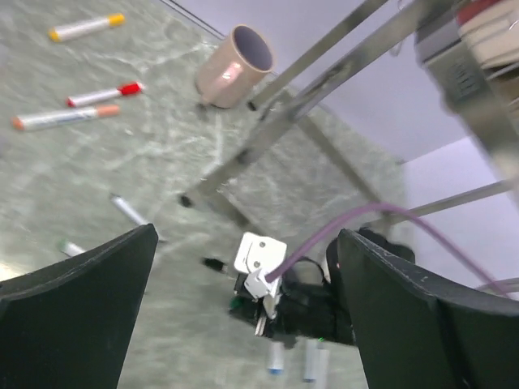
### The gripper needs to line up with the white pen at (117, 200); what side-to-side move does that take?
Roughly 17.5 centimeters left.

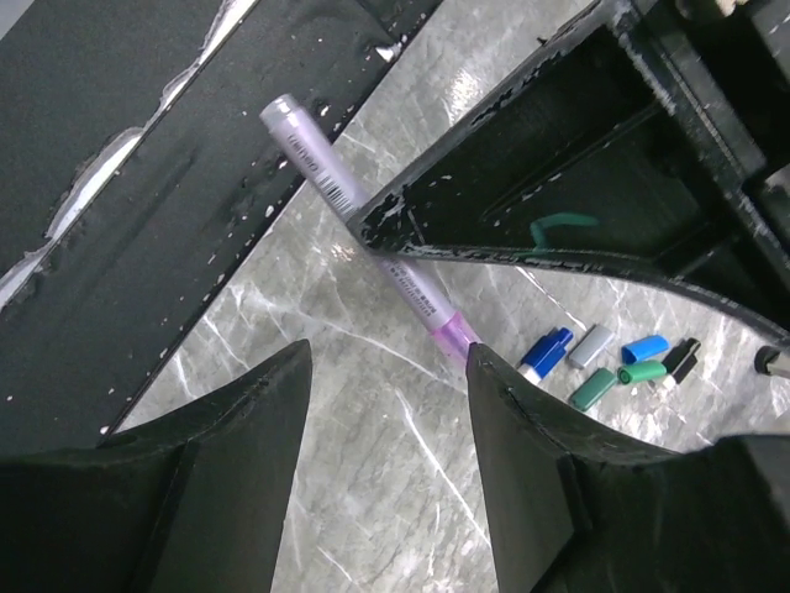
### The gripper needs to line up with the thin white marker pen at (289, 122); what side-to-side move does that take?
Roughly 2.6 centimeters left.

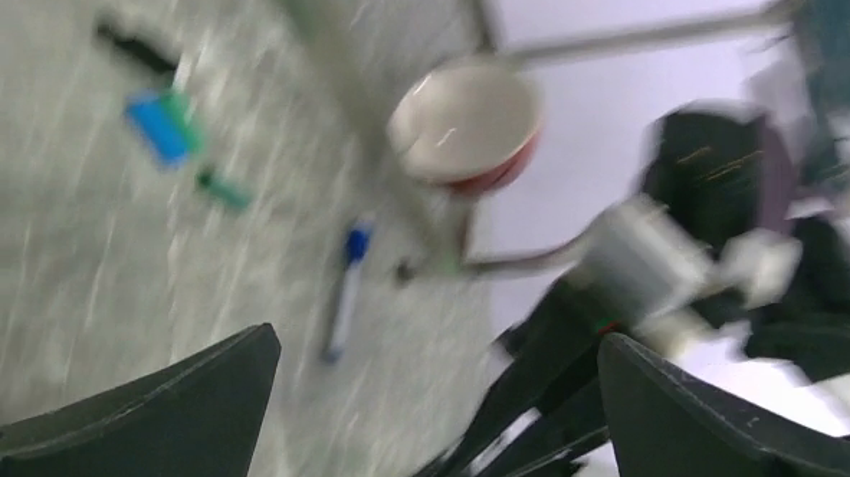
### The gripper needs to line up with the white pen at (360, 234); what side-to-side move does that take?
Roughly 7.0 centimeters left.

